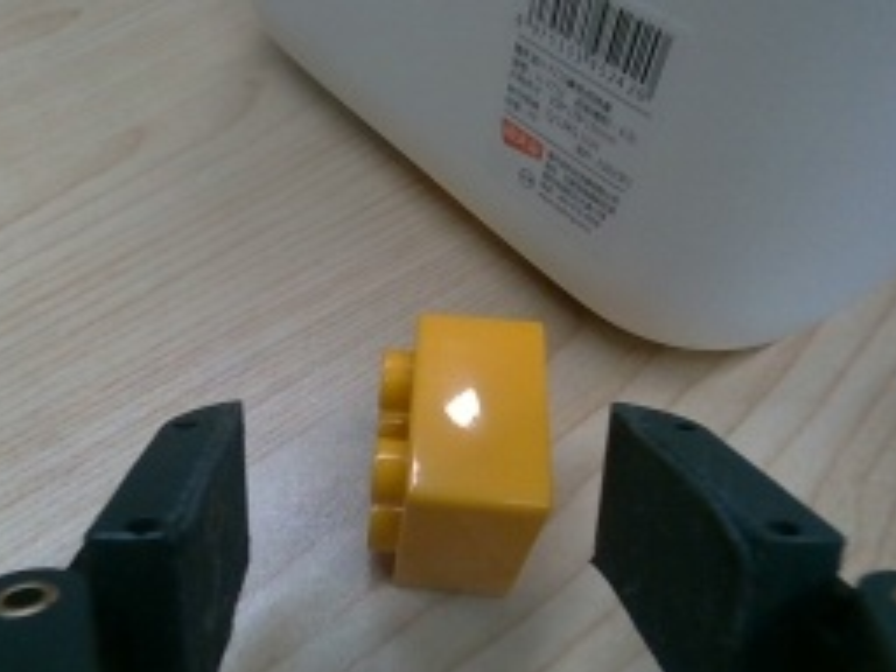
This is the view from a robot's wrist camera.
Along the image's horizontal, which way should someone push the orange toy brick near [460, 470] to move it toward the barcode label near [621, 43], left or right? Right.
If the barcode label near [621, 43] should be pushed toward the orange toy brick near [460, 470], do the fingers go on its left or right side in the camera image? Right.
